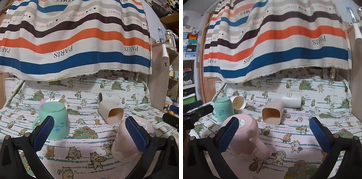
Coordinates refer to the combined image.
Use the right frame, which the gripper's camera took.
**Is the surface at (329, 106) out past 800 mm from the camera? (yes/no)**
No

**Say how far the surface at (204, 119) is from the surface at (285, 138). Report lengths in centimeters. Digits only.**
37.8

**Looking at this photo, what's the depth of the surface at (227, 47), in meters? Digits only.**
0.571

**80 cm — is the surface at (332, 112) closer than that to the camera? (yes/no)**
Yes

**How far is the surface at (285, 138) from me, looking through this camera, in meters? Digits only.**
0.217

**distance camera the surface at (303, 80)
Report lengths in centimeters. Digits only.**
47.2

